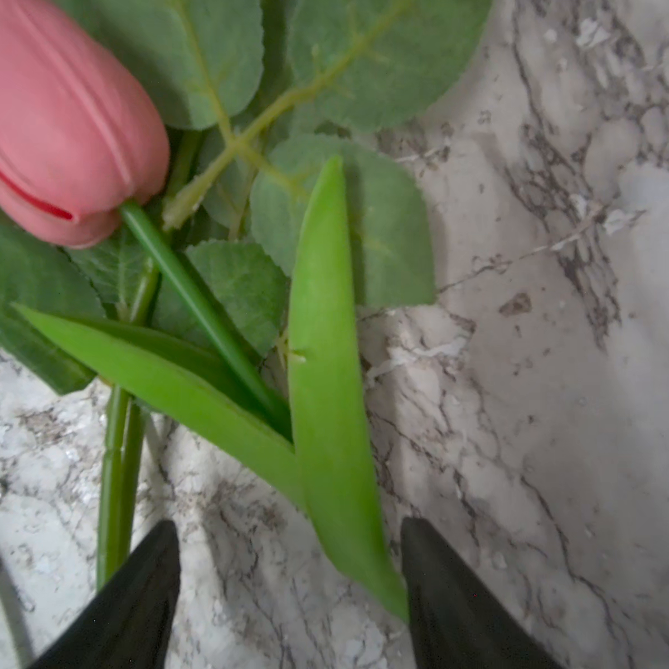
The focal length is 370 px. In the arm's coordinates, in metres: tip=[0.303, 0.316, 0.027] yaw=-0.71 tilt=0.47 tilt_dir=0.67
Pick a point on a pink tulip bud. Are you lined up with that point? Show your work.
Pink tulip bud: at (45, 115)
Where the gripper would land: (278, 511)
Offset right in the picture ≈ -0.047 m
Offset up in the picture ≈ 0.089 m
Picture right, in the arm's axes = (cos(yaw), sin(yaw)) = (cos(-0.71), sin(-0.71)) = (0.758, -0.652)
Picture up, in the arm's axes = (-sin(yaw), cos(yaw)) = (0.652, 0.758)
Move = offset right × picture right + offset up × picture up = -0.047 × (0.758, -0.652) + 0.089 × (0.652, 0.758) = (0.022, 0.098) m
New position = tip + move = (0.303, 0.316) + (0.022, 0.098) = (0.325, 0.414) m
Distance to move = √(0.022² + 0.098²) = 0.100 m
Lined up (within 0.02 m)? 0.100 ≥ 0.02, so no
